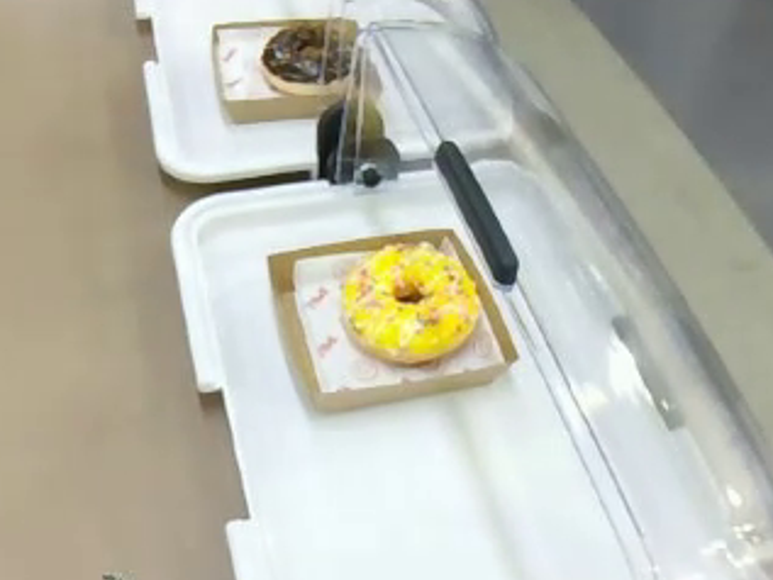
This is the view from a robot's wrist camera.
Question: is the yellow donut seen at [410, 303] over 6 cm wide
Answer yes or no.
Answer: Yes

